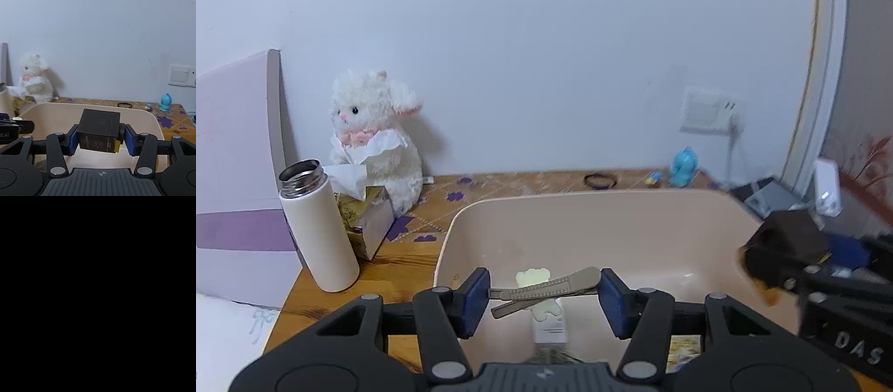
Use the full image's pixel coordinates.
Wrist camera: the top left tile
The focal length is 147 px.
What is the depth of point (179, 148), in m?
0.073
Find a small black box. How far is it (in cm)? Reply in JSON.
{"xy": [99, 131], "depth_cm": 12.2}
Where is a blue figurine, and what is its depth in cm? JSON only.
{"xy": [165, 102], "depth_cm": 54.2}
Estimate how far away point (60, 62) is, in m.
0.628
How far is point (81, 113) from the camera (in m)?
0.359
